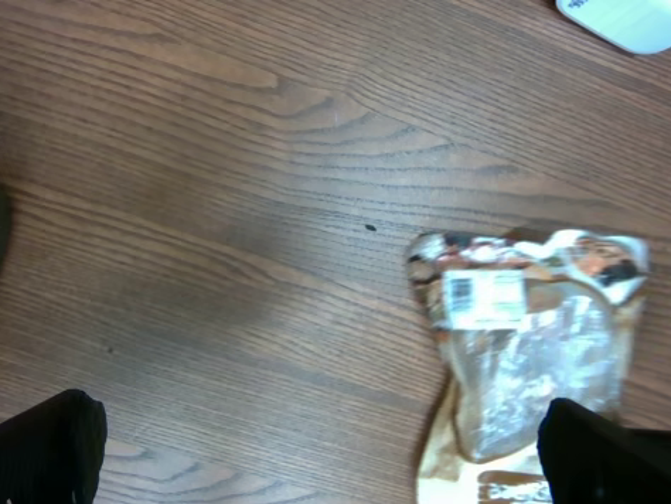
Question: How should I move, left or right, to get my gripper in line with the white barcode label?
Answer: Right

